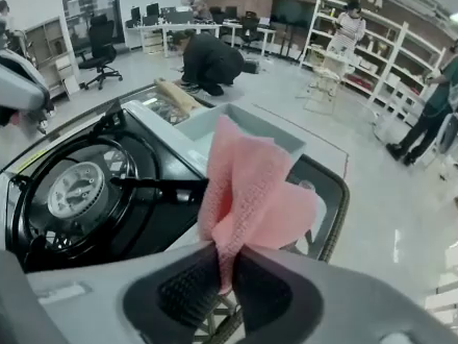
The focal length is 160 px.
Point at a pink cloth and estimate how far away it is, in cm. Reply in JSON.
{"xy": [250, 204], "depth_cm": 9.8}
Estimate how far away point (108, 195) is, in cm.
12.7
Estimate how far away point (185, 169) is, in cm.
15.2
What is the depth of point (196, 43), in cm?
130.8
